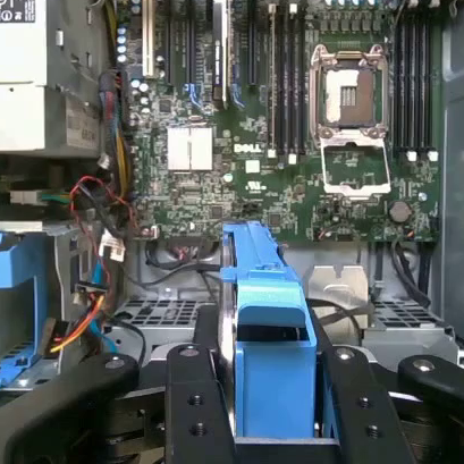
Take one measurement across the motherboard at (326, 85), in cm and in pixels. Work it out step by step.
Physical size ≈ 31.1 cm
Opposite edges: (126, 85), (439, 85)
Apparent size = 439 − 126 = 313 px
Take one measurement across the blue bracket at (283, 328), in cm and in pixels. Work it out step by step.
Physical size ≈ 1.9 cm
Opposite edges: (237, 333), (312, 326)
Apparent size = √((312 − 237)² + (333 − 326)²) = 75 px
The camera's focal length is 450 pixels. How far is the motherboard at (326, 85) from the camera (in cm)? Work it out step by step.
Depth = focal length × physical size / apparent size = 450 × 31.1 / 313 = 44.7 cm
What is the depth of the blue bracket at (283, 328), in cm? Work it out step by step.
Depth = focal length × physical size / apparent size = 450 × 1.9 / 75 = 11.4 cm
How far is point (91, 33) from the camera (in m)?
0.39
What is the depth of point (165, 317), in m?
0.41
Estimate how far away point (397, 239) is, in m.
0.45
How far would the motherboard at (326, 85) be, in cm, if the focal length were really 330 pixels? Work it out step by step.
Depth = focal length × physical size / apparent size = 330 × 31.1 / 313 = 32.8 cm
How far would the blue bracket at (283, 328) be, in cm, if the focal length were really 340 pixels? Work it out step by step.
Depth = focal length × physical size / apparent size = 340 × 1.9 / 75 = 8.6 cm
